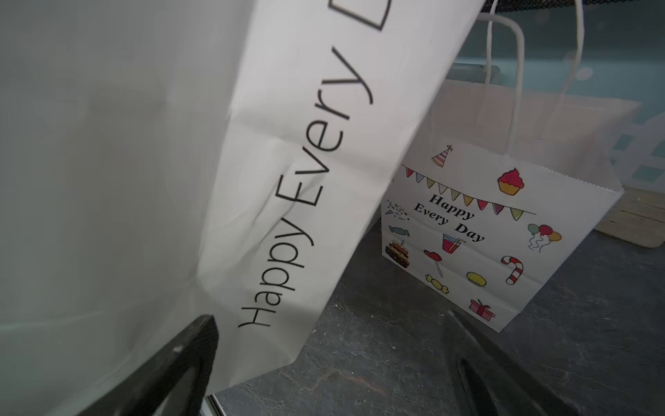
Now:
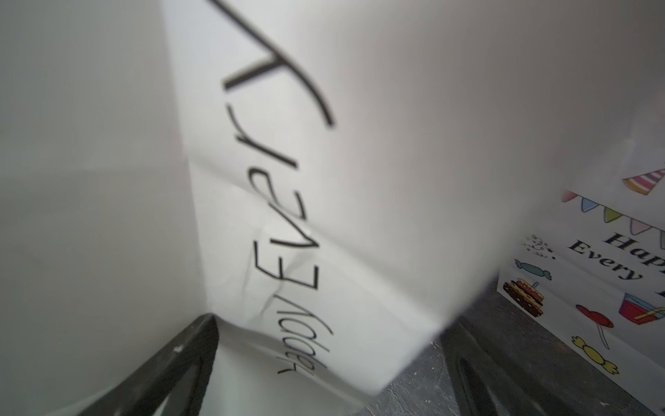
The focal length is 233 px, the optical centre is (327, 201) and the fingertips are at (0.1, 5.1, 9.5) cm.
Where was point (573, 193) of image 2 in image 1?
[411, 170]
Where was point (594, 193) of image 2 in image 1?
[420, 169]
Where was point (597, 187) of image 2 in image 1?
[421, 164]
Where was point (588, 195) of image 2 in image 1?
[418, 170]
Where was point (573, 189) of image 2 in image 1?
[410, 167]
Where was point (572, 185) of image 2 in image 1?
[410, 164]
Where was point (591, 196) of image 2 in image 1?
[419, 171]
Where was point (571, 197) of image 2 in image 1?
[411, 173]
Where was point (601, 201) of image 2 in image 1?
[424, 173]
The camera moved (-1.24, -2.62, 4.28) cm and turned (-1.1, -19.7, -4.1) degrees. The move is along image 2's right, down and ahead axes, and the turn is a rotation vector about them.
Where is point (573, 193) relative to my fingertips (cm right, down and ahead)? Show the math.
In image 1: (411, 170)
Lens distortion: small
With the camera's turn undone = (411, 170) rotated by (1.1, 19.7, 4.1) degrees = (523, 169)
Disparity in x = 523 − 573 = -50 px
Pixels from centre = 523 − 327 = 196 px
Depth = (focal length × move right − pixels from centre × move ahead) / disparity = (233 × (-1.24) − 196 × 4.28) / (-50) = (-288.92 − 838.88) / (-50) = -1127.8 / (-50) = 22.6 cm
Right of the camera ≈ 24.0 cm
Down from the camera ≈ -0.7 cm
Offset = (right, down, depth) − fingertips = (24.0, -0.7, 22.6) − (0.1, 5.1, 9.5) = (23.9, -5.8, 13.1) cm
Between the fingers? no
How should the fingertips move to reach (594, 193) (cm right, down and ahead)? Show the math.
In image 1: (420, 169)
Lens distortion: small
With the camera's turn undone = (420, 169) rotated by (1.1, 19.7, 4.1) degrees = (536, 168)
Disparity in x = 536 − 594 = -58 px
Pixels from centre = 536 − 327 = 209 px
Depth = (focal length × move right − pixels from centre × move ahead) / disparity = (233 × (-1.24) − 209 × 4.28) / (-58) = (-288.92 − 894.52) / (-58) = -1183.44 / (-58) = 20.4 cm
Right of the camera ≈ 23.5 cm
Down from the camera ≈ -0.6 cm
Offset = (right, down, depth) − fingertips = (23.5, -0.6, 20.4) − (0.1, 5.1, 9.5) = (23.4, -5.7, 10.9) cm
Between the fingers? no
